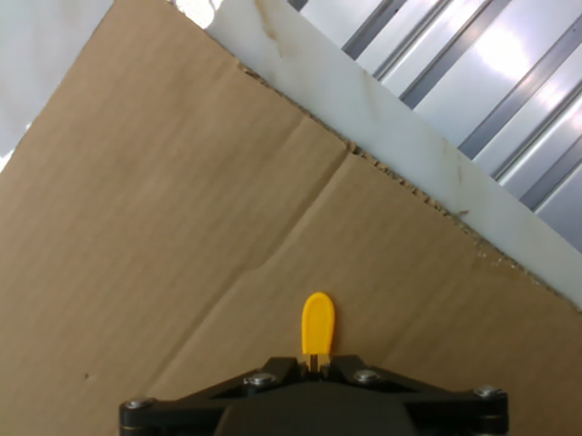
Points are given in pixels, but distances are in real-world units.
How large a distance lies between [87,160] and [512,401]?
0.845ft

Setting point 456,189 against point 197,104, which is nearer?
point 456,189

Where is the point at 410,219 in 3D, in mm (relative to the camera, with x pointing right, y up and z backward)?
(61, -1, -275)

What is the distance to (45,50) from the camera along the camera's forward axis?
32.4cm

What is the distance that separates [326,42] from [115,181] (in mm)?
138

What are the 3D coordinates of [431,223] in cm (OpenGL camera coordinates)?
(7.1, -0.3, -27.3)

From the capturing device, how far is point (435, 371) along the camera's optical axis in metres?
0.273

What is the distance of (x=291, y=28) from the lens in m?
0.293

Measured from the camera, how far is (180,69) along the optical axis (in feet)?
0.981

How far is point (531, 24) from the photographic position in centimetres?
26.9

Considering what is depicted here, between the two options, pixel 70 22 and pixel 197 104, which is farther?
pixel 70 22

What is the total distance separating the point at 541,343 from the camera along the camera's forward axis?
263 mm

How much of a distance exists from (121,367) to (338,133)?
17.5 centimetres

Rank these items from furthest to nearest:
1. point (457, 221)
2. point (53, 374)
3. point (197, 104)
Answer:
point (53, 374), point (197, 104), point (457, 221)

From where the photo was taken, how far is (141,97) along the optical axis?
304mm

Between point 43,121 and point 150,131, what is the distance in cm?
6.5

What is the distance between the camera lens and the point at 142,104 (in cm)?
30.4

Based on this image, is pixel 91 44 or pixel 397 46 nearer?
pixel 397 46

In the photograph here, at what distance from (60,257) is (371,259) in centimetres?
17.5

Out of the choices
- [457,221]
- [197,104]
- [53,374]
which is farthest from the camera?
[53,374]

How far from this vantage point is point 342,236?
0.927ft

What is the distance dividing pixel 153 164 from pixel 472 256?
0.577 feet

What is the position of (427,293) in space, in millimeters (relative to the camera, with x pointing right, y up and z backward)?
(69, -38, -274)
